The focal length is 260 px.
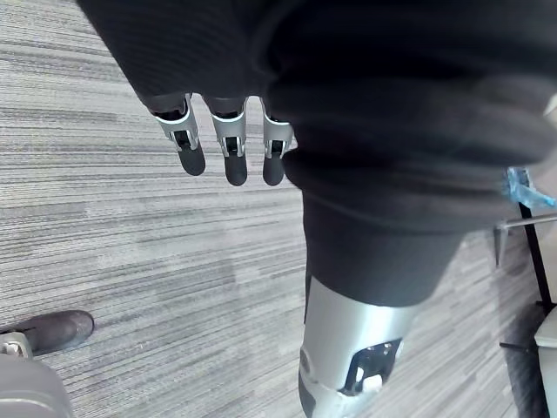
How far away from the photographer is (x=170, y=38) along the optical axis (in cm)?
6.1

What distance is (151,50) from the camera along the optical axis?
0.217 ft

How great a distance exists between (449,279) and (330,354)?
4.296ft

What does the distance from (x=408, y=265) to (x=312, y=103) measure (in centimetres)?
4.4

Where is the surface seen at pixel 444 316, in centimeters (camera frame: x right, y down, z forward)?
(65.5, 41.7, 108.8)

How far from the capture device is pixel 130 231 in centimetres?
52.9

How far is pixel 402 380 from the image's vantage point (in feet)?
2.90

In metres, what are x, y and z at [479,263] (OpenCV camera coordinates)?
(0.990, 0.245, 1.348)

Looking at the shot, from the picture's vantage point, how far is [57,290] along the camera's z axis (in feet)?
1.50

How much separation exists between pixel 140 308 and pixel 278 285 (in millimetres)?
319

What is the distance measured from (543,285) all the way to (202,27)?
2.43 m

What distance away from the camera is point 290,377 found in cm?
67.0

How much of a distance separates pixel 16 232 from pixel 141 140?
0.27 metres

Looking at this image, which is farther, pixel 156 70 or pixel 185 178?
pixel 185 178

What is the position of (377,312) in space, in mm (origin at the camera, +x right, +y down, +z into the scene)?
(26, 27, 74)

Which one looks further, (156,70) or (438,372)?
(438,372)

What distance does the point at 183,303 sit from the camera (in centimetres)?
56.1

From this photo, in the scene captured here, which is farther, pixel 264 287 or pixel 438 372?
pixel 438 372

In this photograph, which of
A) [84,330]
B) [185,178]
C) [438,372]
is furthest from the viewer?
[438,372]

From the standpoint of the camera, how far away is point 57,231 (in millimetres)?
469

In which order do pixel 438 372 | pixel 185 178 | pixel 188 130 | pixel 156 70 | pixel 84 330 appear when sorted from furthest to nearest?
1. pixel 438 372
2. pixel 185 178
3. pixel 84 330
4. pixel 188 130
5. pixel 156 70

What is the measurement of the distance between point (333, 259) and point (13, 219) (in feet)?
1.97

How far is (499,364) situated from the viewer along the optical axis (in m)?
1.29
